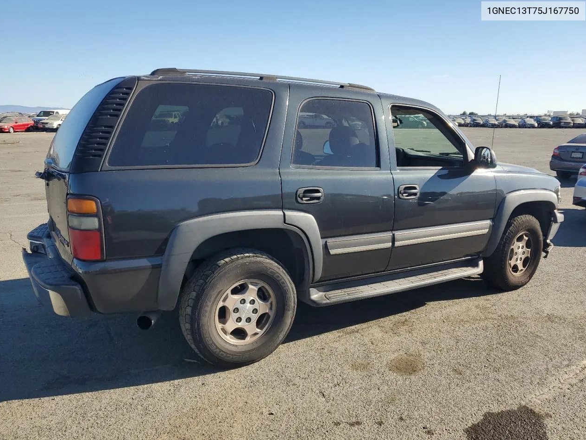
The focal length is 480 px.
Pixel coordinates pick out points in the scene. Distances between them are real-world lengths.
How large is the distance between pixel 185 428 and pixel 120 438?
35cm

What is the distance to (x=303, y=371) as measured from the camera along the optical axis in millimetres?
3324

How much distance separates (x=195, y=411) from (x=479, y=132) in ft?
147

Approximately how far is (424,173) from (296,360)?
6.11ft

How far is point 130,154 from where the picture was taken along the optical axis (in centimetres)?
293

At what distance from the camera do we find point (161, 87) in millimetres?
3087

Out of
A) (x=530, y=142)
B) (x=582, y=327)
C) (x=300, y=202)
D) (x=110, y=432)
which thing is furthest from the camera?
(x=530, y=142)

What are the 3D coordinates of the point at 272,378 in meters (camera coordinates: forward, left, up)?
(3.24, 0.14, -1.07)

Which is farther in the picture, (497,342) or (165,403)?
(497,342)

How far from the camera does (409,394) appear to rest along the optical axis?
3.06m

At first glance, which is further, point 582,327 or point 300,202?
point 582,327

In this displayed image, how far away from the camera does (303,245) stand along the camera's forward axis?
3.46 meters

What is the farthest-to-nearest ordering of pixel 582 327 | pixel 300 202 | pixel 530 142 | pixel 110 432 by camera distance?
1. pixel 530 142
2. pixel 582 327
3. pixel 300 202
4. pixel 110 432

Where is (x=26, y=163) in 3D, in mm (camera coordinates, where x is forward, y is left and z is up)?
(16268, 9066, 1905)

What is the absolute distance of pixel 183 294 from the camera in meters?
3.20

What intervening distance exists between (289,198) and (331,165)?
20.2 inches

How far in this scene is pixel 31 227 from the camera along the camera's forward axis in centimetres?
706

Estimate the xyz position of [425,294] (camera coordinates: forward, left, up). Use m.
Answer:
(4.88, -1.35, -0.76)

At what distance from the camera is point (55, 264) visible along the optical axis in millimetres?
3247

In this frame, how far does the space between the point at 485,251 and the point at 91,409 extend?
11.8 feet

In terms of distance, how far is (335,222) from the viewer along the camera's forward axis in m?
3.55

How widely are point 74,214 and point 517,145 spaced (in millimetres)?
29166

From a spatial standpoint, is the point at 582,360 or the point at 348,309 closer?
the point at 582,360
